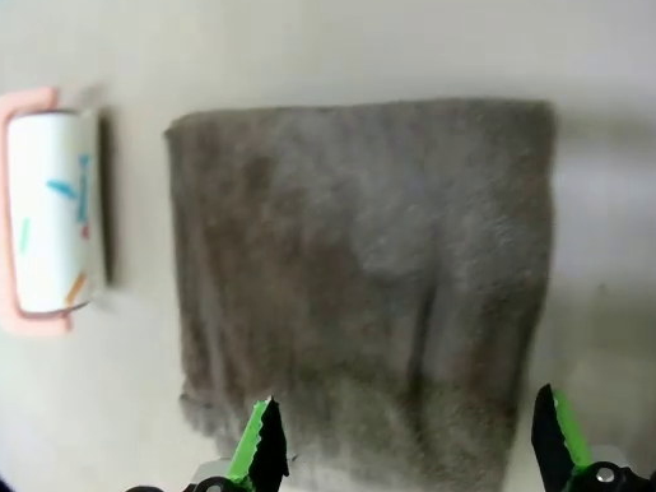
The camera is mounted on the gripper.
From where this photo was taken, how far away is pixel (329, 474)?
The camera is 18.2 cm from pixel (329, 474).
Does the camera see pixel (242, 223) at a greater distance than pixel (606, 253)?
yep
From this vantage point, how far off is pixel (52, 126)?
Approximately 20.9 cm.
